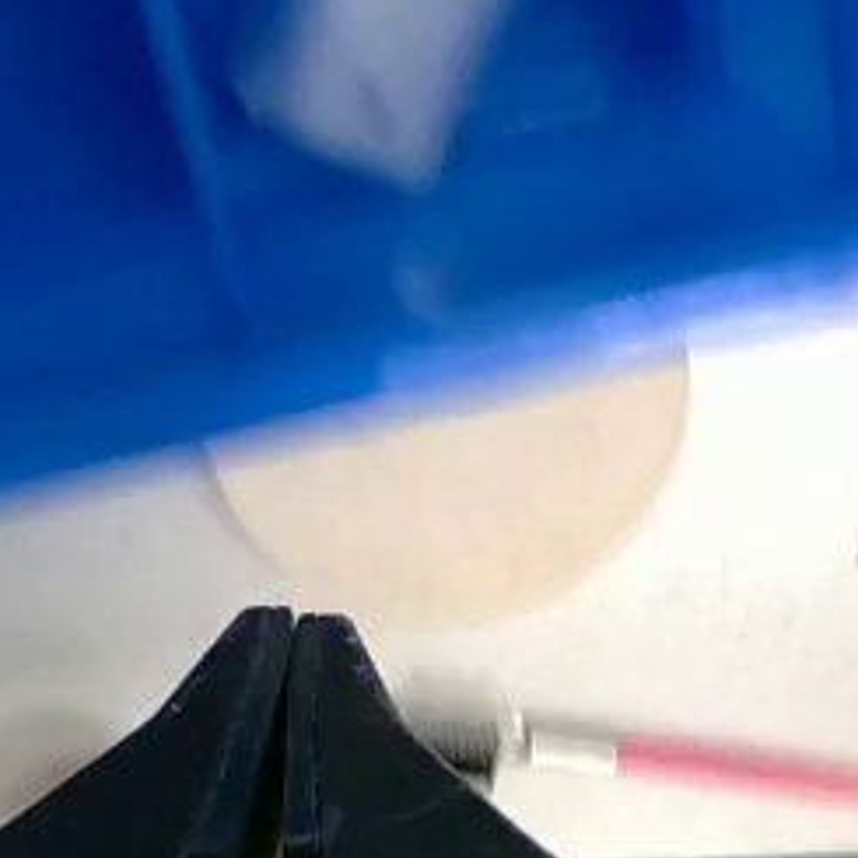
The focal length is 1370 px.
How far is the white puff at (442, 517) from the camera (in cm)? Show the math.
Actual size ≈ 8.4 cm
Edge pixels: (264, 556), (675, 467)
Size in pixels = √((675 − 264)² + (556 − 467)²) = 421 px
Distance = focal length × actual size / size in pixels = 1370 × 8.4 / 421 = 27.3 cm
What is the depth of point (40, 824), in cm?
8.8
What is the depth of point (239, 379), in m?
0.172
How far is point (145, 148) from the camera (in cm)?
23.2
